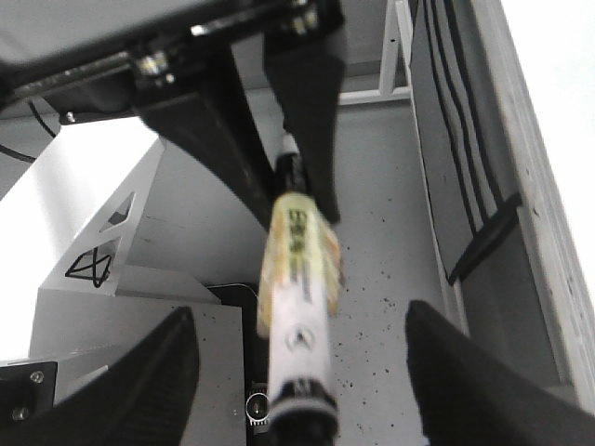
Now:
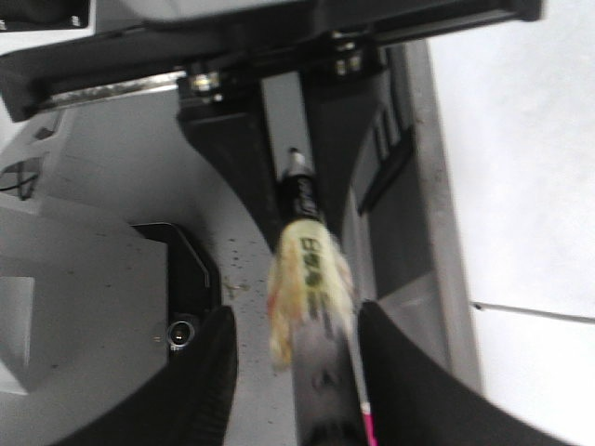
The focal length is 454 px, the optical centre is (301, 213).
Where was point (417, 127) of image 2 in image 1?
[532, 217]
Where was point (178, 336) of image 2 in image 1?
[256, 410]
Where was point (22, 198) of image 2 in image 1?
[97, 281]
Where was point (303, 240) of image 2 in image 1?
moved
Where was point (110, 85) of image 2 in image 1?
moved
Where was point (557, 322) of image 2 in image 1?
out of view
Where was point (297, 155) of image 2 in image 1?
moved
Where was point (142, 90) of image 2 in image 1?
moved
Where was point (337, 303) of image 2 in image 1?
moved
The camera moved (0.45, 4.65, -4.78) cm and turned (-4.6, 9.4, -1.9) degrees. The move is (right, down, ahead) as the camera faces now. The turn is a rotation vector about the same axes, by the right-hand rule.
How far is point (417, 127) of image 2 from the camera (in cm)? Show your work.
Match in image 1: (532, 217)
Lens distortion: small
With the camera's turn undone = (532, 217) rotated by (4.6, -9.4, 1.9) degrees = (445, 187)
Shift in y = 187 - 127 = 60 px
Pixels from centre = 187 - 213 = -26 px
Depth = (focal length * move down - pixels from centre * move ahead) / shift = (454 * 4.65 - (-26) * (-4.78)) / 60 = (2111.1 - 124.28) / 60 = 1986.82 / 60 = 33.1 cm
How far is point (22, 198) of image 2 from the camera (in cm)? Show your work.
Match in image 1: (97, 281)
Lens distortion: small
With the camera's turn undone = (97, 281) rotated by (4.6, -9.4, 1.9) degrees = (0, 240)
Shift in y = 240 - 198 = 42 px
Pixels from centre = 240 - 213 = 27 px
Depth = (focal length * move down - pixels from centre * move ahead) / shift = (454 * 4.65 - 27 * (-4.78)) / 42 = (2111.1 - (-129.06)) / 42 = 2240.16 / 42 = 53.3 cm
